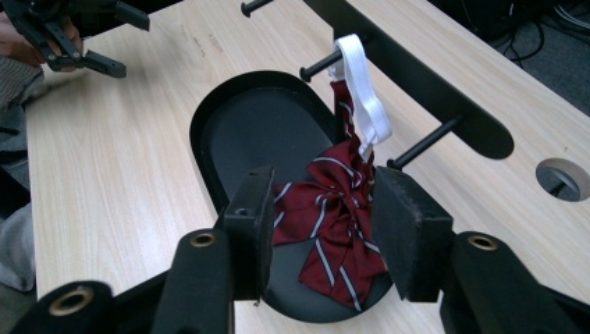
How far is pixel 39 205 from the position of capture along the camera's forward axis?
1.161 ft

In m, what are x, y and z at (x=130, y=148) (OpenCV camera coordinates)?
(-0.208, -0.023, 0.381)

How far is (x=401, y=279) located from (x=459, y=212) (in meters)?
0.25

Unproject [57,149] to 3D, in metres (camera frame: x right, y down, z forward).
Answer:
(-0.310, -0.023, 0.393)

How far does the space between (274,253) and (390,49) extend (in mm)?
213

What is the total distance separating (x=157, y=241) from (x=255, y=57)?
278 mm

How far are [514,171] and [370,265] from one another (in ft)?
0.61

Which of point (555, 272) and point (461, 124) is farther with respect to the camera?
point (555, 272)

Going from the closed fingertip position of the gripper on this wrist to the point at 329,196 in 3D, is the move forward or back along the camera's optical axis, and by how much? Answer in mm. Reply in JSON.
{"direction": "forward", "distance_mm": 180}

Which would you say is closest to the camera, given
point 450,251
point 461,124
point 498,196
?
point 450,251

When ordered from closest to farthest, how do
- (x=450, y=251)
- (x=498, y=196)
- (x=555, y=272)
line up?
1. (x=450, y=251)
2. (x=555, y=272)
3. (x=498, y=196)

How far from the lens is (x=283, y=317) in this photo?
26.7cm

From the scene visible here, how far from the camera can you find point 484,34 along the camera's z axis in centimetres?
123.8

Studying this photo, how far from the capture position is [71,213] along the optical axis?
1.127 ft

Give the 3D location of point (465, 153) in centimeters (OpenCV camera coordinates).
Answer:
(18.4, -1.4, 32.4)

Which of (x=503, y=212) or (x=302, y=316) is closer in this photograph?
(x=302, y=316)

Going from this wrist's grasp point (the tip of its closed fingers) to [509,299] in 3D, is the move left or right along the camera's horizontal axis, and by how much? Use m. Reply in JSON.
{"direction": "right", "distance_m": 0.028}

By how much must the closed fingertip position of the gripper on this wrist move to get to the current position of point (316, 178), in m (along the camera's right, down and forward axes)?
(0.014, 0.006, 0.196)

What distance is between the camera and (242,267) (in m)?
0.07

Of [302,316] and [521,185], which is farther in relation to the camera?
[521,185]

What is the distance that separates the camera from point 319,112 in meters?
0.36

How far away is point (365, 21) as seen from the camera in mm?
155

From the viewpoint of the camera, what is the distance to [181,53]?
459 mm

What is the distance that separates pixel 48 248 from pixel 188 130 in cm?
19.8

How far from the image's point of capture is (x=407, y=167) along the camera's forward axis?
1.065ft

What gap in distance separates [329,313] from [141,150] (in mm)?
289

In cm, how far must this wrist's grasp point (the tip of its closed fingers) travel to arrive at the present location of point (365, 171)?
16.4
